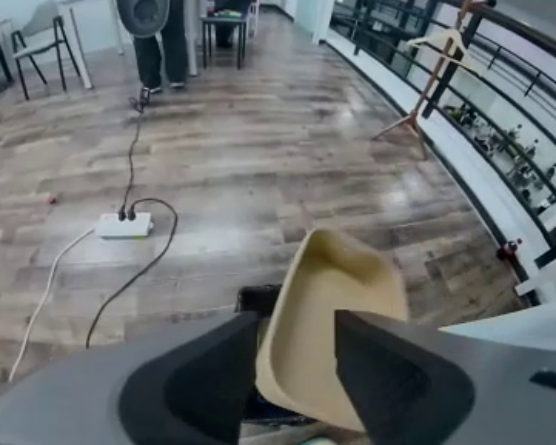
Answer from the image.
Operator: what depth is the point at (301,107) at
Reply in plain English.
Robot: The estimated depth of the point at (301,107) from the camera is 1.45 m.
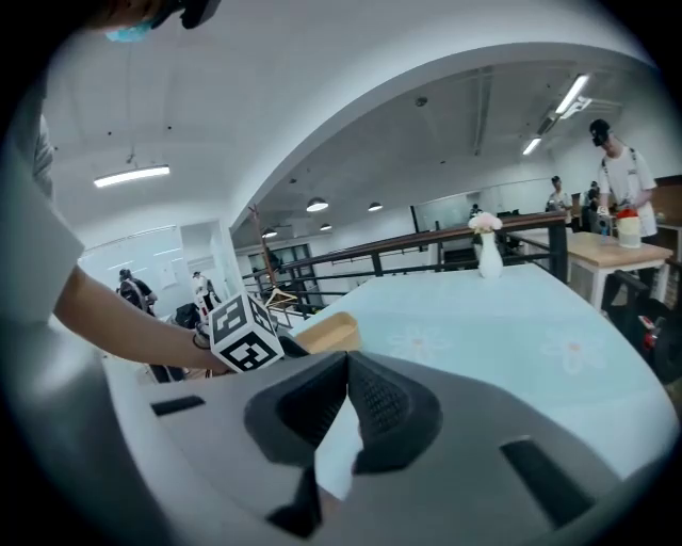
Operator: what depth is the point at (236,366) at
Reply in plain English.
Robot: The estimated depth of the point at (236,366) from the camera is 0.16 m.
